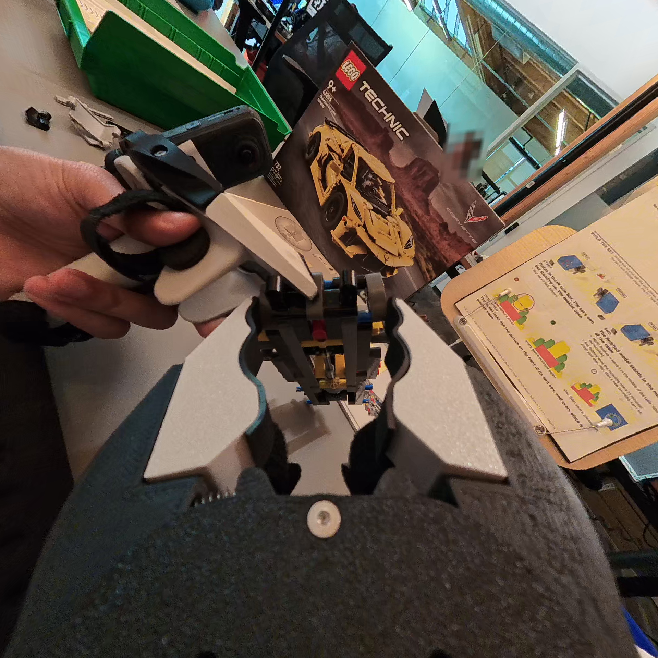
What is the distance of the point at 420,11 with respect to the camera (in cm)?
382.1

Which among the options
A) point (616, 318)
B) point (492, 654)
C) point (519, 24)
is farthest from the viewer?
point (519, 24)

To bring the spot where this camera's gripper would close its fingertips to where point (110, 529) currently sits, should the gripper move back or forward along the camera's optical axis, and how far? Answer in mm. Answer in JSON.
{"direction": "back", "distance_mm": 100}

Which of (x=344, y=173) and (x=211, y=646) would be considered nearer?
(x=211, y=646)

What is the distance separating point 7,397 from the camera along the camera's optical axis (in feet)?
0.499

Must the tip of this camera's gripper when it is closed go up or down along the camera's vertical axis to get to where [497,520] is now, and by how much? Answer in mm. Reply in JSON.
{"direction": "down", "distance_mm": 52}

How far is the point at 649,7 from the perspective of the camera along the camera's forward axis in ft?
7.981

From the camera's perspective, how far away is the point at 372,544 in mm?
46

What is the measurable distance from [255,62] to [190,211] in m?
3.137

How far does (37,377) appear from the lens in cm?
16.8

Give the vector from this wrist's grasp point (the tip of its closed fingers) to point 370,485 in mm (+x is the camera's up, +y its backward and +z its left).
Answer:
(-175, -130, -43)

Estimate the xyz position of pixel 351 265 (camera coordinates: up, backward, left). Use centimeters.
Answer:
(12.4, -53.4, -4.3)

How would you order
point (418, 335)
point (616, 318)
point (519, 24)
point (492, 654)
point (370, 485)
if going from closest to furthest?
1. point (492, 654)
2. point (418, 335)
3. point (370, 485)
4. point (616, 318)
5. point (519, 24)

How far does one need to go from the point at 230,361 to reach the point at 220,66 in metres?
0.717

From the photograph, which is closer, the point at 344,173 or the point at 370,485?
the point at 370,485

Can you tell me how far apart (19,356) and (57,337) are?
0.129 ft

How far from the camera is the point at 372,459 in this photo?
29.4 cm

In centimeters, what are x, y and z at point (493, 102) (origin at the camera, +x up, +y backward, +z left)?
(284.1, -347.0, -207.0)

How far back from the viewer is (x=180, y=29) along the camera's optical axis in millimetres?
482

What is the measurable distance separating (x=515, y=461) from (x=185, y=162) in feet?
0.557

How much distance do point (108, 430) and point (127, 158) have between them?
17.3 cm

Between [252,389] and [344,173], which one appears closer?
[252,389]

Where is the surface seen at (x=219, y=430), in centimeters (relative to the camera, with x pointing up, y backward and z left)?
(-2.6, -7.0, 2.8)

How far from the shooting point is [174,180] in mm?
132

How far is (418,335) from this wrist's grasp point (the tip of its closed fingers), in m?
0.062

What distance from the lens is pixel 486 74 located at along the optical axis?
356.3cm
